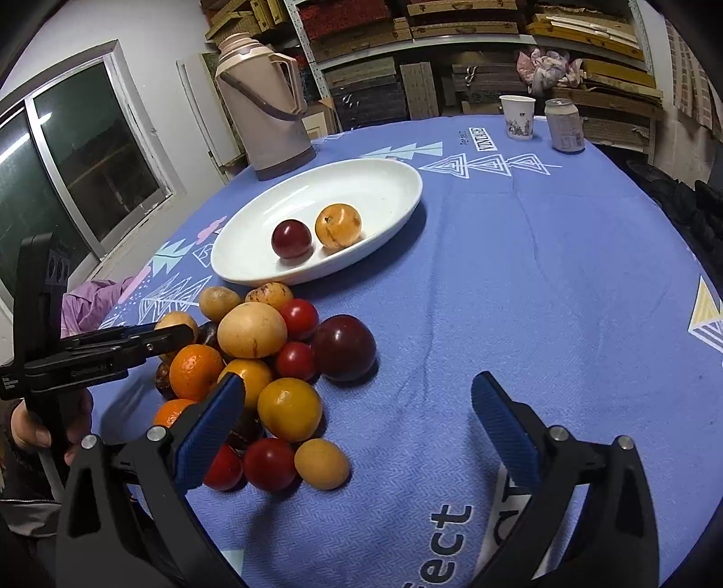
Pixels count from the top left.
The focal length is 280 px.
Question: How far are the blue patterned cloth located at (519, 280) and the spot at pixel (271, 292) from each other? Round it.
Answer: 0.19m

Question: how far the spot at pixel (410, 108) from the beige thermos located at (266, 103)
Round it.
Answer: 1.08m

Question: How far is the spot at pixel (410, 108) from where the picture was taken? Round it.
Answer: 1.21m

Question: I'm checking: the blue patterned cloth located at (519, 280) further than 0.1m from the camera? (yes/no)
Answer: yes

